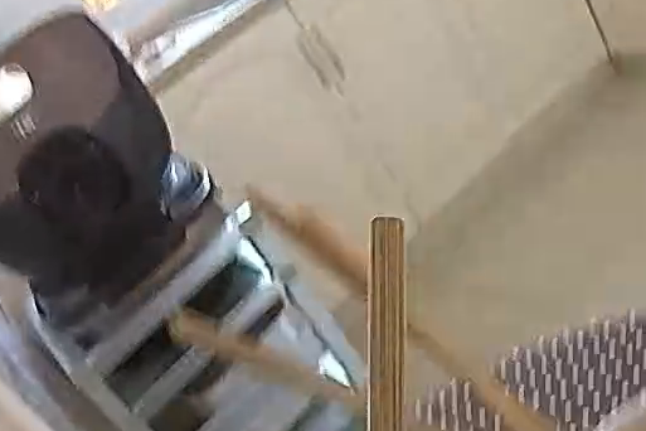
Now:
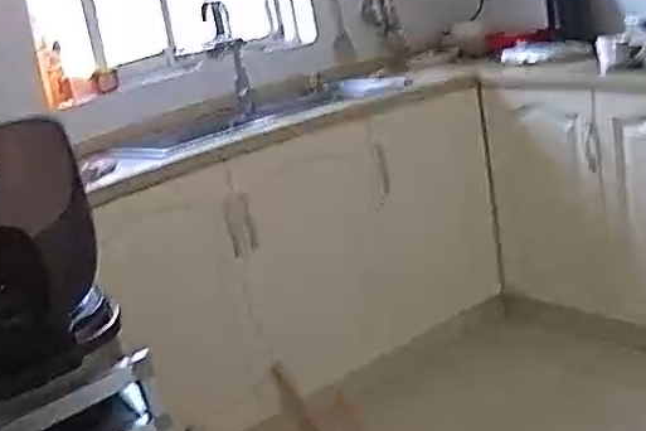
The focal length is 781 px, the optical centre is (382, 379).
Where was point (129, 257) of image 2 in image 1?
[216, 121]
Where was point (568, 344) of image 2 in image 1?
out of view
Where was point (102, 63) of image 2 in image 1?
out of view
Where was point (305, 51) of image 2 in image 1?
out of view
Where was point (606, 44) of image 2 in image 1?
out of view
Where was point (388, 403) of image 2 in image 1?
[524, 194]
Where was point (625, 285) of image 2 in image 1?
out of view
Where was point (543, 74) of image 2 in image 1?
out of view
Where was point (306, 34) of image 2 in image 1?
out of view
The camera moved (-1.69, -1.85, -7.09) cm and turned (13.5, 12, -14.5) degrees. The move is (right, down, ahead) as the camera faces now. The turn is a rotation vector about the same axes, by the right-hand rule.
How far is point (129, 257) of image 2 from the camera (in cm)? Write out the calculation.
Match in image 1: (216, 121)
Lens distortion: too large to triangulate
Depth: about 158.0 cm
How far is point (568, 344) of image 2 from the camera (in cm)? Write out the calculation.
Match in image 1: out of view, so can't triangulate
Depth: about 217.1 cm
